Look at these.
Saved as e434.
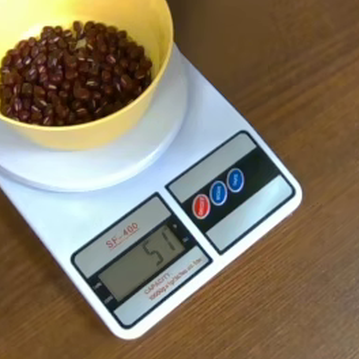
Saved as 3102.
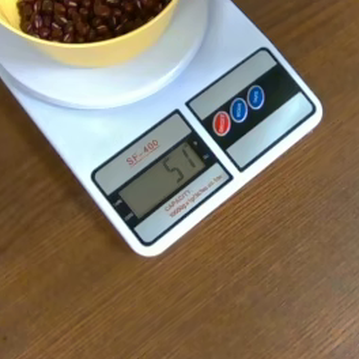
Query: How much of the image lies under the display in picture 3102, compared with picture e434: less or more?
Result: more
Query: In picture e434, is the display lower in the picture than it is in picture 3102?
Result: yes
